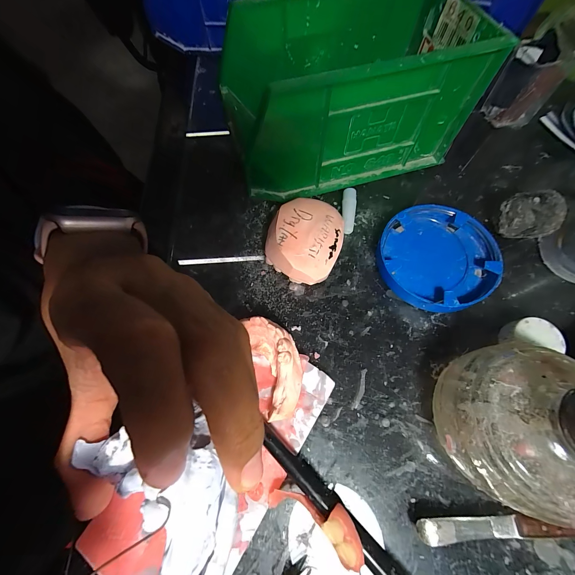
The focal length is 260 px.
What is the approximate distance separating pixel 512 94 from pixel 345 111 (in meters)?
0.178

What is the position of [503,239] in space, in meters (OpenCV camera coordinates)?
(0.163, -0.036, 0.200)

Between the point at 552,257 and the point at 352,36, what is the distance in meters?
0.218

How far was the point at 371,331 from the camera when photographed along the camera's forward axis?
0.582 feet

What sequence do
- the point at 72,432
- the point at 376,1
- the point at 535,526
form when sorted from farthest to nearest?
1. the point at 376,1
2. the point at 535,526
3. the point at 72,432

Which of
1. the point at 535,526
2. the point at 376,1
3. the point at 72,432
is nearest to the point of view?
the point at 72,432

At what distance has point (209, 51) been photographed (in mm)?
298

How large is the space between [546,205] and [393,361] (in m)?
0.144

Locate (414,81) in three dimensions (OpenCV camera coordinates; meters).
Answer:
(0.075, -0.121, 0.156)

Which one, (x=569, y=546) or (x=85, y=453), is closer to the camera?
(x=85, y=453)

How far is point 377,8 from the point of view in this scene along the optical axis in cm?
19.1

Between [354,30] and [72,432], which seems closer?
[72,432]

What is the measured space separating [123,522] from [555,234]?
321 millimetres

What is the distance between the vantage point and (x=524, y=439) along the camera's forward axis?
110 millimetres

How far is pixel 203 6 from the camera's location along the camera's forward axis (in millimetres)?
270

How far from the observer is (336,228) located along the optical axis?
0.182 metres

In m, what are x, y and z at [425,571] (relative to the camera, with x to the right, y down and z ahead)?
(0.068, 0.140, 0.131)

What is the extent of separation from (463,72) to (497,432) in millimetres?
200

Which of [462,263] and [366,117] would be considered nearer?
[366,117]

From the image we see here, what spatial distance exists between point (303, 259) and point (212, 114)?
0.213 m

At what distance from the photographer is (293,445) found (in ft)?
0.496

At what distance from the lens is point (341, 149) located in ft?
0.622

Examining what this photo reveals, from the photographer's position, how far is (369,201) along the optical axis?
217 mm
